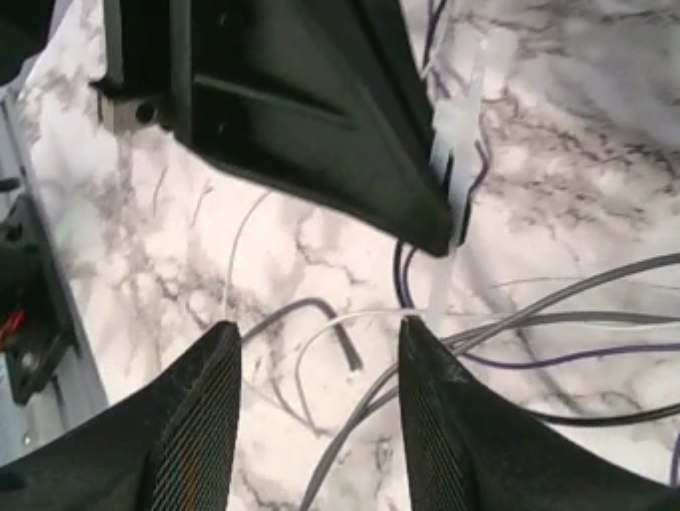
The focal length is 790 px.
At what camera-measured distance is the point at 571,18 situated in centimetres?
28.7

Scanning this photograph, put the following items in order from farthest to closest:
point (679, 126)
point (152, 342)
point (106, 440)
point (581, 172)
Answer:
point (152, 342) → point (581, 172) → point (679, 126) → point (106, 440)

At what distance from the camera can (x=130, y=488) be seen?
73mm

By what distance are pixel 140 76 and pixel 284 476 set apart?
0.586 ft

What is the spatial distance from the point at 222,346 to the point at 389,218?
0.07 metres

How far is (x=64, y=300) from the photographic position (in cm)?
52.9

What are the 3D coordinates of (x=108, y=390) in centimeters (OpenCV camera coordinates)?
(-13.2, 7.7, 44.8)

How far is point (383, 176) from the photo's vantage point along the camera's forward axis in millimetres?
187

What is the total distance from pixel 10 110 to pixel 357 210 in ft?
2.23

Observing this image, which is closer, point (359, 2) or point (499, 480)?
point (499, 480)

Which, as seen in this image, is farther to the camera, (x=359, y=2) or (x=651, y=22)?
(x=651, y=22)

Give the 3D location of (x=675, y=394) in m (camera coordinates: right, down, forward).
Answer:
(0.093, 0.038, 0.218)

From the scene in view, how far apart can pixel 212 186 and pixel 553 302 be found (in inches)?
9.21

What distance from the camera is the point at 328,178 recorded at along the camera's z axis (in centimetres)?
20.1

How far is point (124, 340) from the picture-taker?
0.45m

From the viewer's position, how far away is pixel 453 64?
0.33 metres

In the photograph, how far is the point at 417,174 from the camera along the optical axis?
0.18 metres

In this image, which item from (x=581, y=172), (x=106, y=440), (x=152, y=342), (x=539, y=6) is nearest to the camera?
(x=106, y=440)

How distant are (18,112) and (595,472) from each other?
76.4 cm

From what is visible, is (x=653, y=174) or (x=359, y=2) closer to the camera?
(x=359, y=2)

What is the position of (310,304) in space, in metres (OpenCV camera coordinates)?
(-0.013, 0.021, 0.342)

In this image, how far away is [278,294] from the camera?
0.36 m

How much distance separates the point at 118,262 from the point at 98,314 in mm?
34
